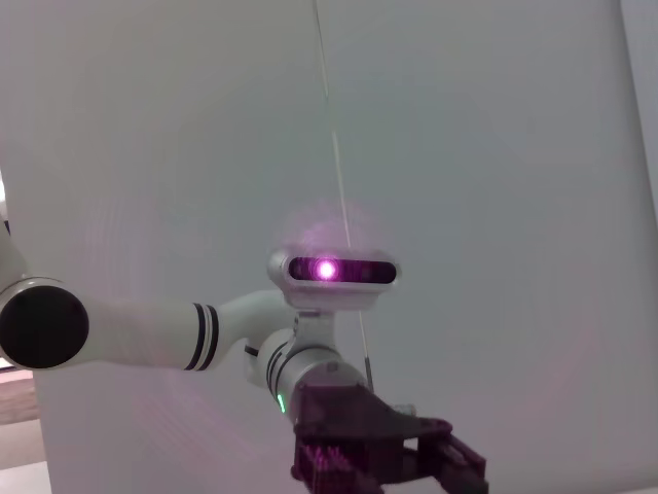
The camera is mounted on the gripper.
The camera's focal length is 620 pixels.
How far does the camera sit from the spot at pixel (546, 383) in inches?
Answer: 30.5
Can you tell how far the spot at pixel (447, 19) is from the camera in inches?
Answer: 29.4
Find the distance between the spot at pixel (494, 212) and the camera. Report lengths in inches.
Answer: 30.1
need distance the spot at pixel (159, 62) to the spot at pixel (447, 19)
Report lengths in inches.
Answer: 13.6
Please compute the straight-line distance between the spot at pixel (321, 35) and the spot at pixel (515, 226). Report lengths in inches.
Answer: 13.0
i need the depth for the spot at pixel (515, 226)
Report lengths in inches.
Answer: 30.1
